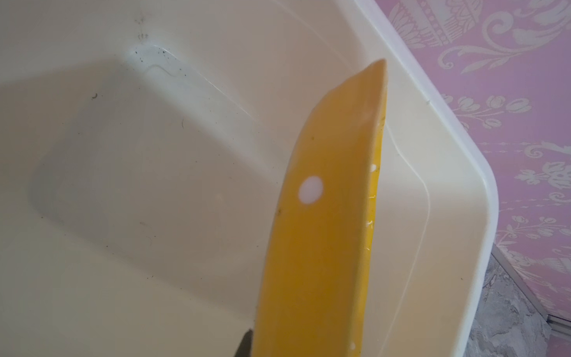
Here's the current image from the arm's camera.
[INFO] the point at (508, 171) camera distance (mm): 407
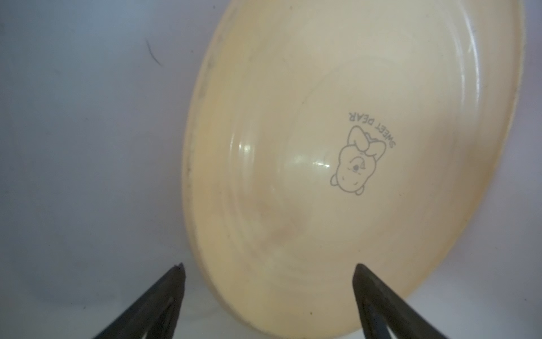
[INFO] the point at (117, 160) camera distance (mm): 90
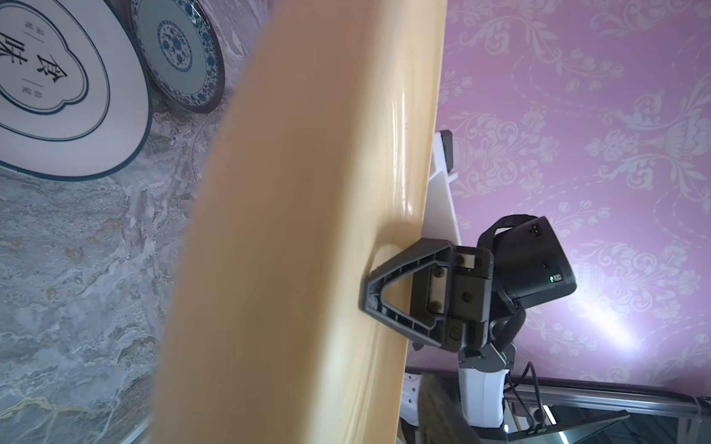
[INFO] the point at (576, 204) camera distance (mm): 630
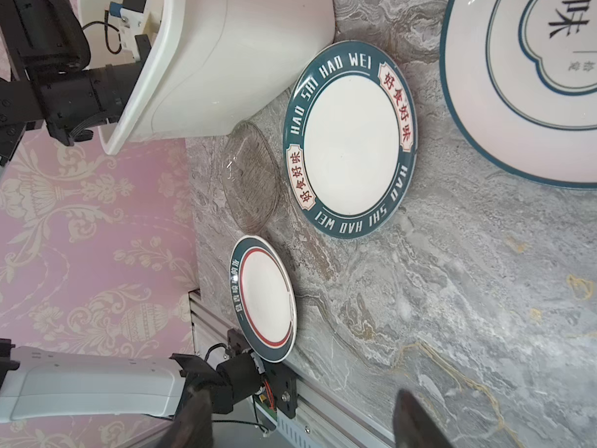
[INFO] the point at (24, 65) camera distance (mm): 322
